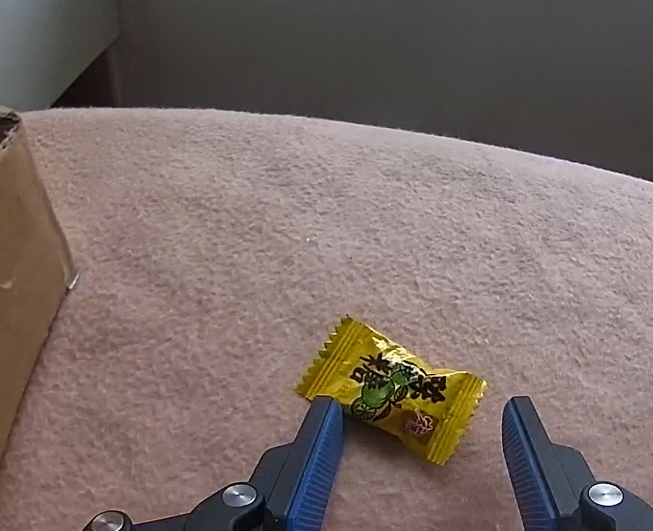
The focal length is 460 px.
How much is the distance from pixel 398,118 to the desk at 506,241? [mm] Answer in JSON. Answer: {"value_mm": 543}
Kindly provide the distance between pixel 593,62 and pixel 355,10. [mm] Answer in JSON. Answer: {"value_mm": 361}
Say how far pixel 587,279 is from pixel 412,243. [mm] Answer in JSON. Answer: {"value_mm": 76}
